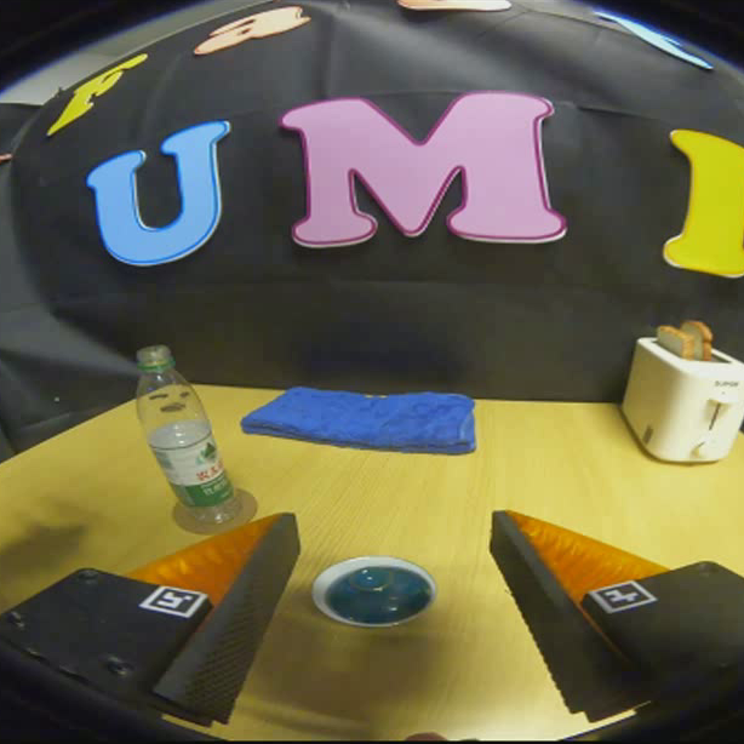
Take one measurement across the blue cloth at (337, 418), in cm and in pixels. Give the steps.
Physical size ≈ 32.8 cm
Endpoints: (249, 414), (474, 425)
Apparent size = sqrt((474 - 249)^2 + (425 - 414)^2) = 225 px
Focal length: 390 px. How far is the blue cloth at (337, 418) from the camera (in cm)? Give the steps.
Depth = focal length * physical size / apparent size = 390 * 32.8 / 225 = 56.9 cm
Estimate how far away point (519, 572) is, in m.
0.111
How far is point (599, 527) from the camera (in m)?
0.320
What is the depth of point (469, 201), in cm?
46.0
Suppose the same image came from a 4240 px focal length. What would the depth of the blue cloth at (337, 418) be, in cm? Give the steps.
Depth = focal length * physical size / apparent size = 4240 * 32.8 / 225 = 618.1 cm
